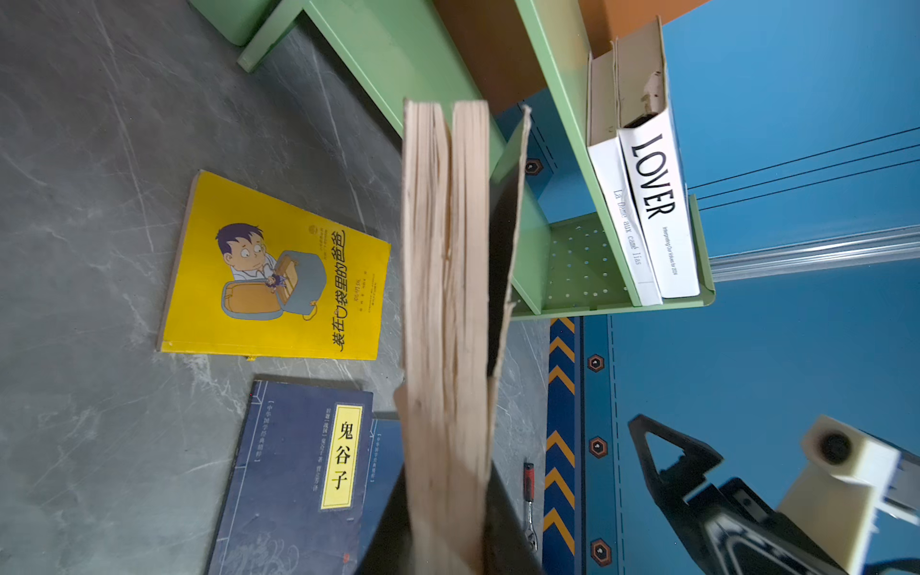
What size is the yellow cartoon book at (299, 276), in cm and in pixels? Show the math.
Actual size: about 20.7 cm
Edge pixels: (176, 260), (383, 288)
Size in the image = sqrt((383 - 176)^2 + (288 - 260)^2) = 209 px
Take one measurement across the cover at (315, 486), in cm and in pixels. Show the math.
Actual size: about 13.0 cm
Edge pixels: (230, 476), (364, 492)
Size in the image = sqrt((364 - 230)^2 + (492 - 476)^2) = 135 px
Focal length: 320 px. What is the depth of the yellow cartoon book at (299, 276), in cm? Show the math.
Distance = focal length * actual size / size in the image = 320 * 20.7 / 209 = 31.7 cm
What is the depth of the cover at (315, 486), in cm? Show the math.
Distance = focal length * actual size / size in the image = 320 * 13.0 / 135 = 30.8 cm
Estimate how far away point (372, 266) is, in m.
0.409
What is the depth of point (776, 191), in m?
0.609
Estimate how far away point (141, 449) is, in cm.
23.9
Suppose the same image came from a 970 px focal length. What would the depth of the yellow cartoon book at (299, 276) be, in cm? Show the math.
Distance = focal length * actual size / size in the image = 970 * 20.7 / 209 = 96.1 cm
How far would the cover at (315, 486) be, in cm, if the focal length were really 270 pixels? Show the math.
Distance = focal length * actual size / size in the image = 270 * 13.0 / 135 = 26.0 cm
